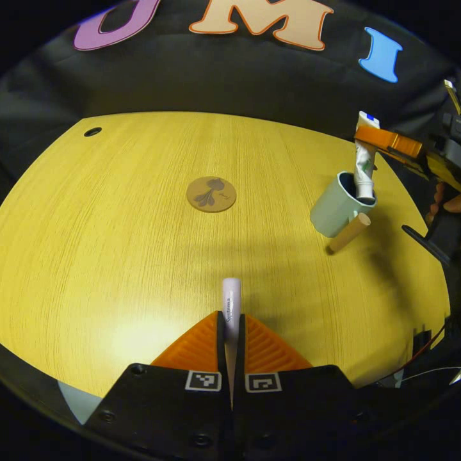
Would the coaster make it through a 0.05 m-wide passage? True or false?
False
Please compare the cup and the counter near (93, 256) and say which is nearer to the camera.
The counter
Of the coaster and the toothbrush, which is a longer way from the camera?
The coaster
